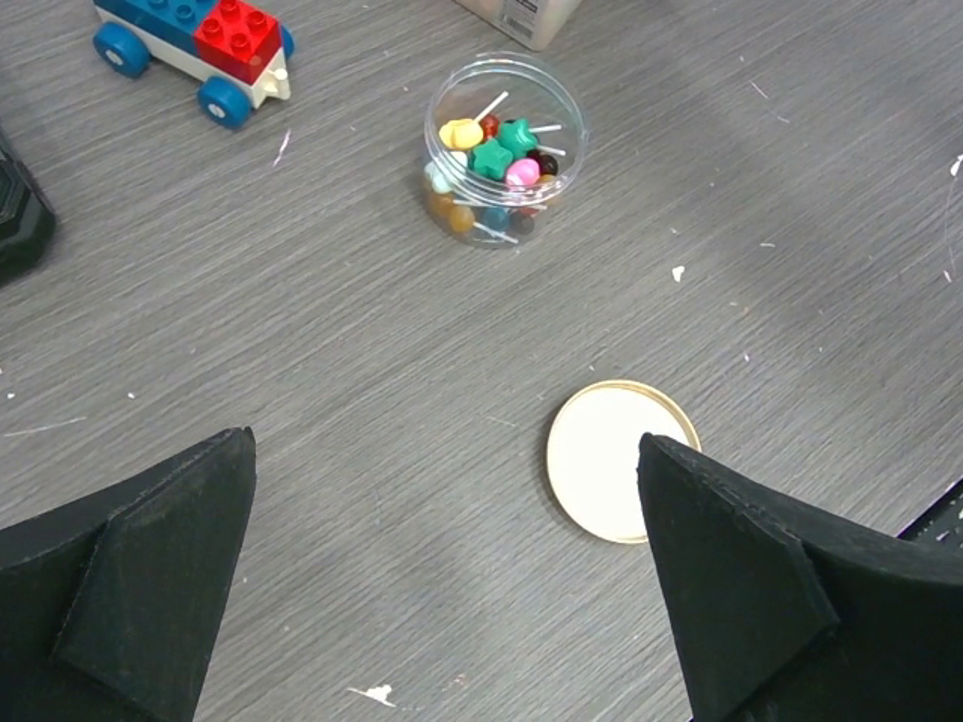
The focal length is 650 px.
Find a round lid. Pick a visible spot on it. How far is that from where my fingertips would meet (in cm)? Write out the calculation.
Where the fingertips would meet: at (444, 443), depth ≈ 14.9 cm
Round lid: at (617, 409), depth ≈ 35.3 cm
Ahead = object depth − fingertip depth = 35.3 − 14.9 = 20.4 cm
Right of the fingertips ≈ 9.0 cm
Down from the fingertips ≈ 0.6 cm
Distance = √(ahead² + right² + down²) = √(20.4² + 9.0² + 0.6²) = 22.3 cm
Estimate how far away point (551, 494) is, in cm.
34.0
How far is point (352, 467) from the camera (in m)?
0.33
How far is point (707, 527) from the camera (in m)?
0.11
